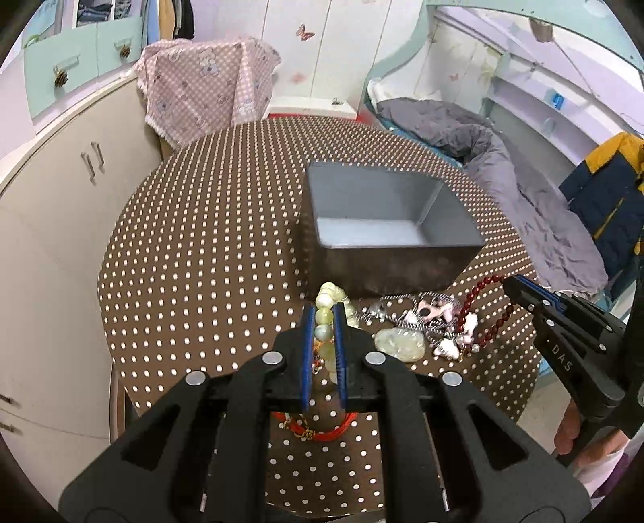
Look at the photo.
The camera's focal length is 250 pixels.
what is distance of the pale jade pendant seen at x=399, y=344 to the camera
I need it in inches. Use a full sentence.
The pale jade pendant seen at x=399, y=344 lies at roughly 7 in from the camera.
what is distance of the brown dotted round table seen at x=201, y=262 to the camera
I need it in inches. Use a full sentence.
The brown dotted round table seen at x=201, y=262 lies at roughly 8 in from the camera.
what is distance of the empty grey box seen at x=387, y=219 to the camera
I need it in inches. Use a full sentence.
The empty grey box seen at x=387, y=219 lies at roughly 11 in from the camera.
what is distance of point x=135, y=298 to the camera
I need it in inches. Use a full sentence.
Point x=135, y=298 lies at roughly 6 in from the camera.
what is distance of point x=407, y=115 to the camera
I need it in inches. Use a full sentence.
Point x=407, y=115 lies at roughly 50 in from the camera.
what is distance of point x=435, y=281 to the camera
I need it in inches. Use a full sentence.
Point x=435, y=281 lies at roughly 8 in from the camera.
